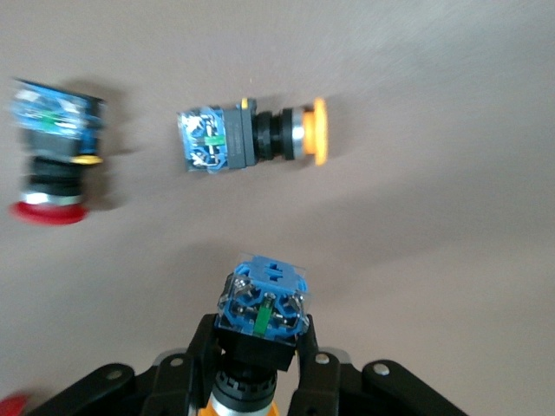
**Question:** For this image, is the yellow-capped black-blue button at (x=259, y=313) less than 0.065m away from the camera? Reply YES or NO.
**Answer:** NO.

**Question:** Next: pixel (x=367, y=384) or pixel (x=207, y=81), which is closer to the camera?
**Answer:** pixel (x=367, y=384)

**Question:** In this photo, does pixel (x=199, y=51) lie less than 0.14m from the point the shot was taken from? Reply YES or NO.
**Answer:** NO.

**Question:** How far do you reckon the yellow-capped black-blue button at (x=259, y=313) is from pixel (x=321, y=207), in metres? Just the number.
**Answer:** 0.113

